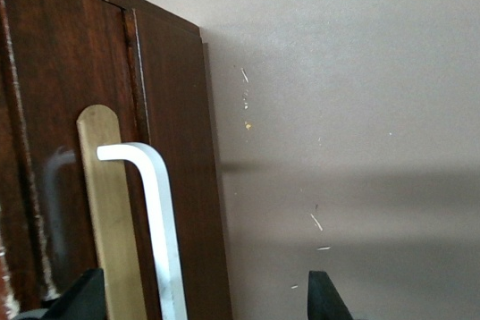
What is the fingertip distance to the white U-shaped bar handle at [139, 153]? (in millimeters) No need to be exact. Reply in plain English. I'd put it at 68 millimetres.
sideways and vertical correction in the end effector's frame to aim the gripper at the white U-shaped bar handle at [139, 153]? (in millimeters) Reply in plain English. Move the gripper 32 millimetres left and 59 millimetres up.
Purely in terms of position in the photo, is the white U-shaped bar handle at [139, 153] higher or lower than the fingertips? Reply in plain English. In the photo, the white U-shaped bar handle at [139, 153] appears higher than the fingertips.
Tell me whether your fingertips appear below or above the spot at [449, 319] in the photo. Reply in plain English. In the photo, the fingertips are above the spot at [449, 319].
